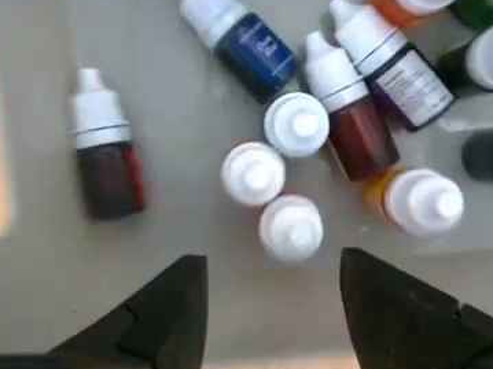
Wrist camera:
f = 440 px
### Give the lateral move that would center the gripper on the small white-capped bottle at (290, 225). In millimetres, please. Roughly is fine.
right: 4

### Gripper aimed at the white cylinder at (295, 117), within 20mm? Answer yes or no.
no

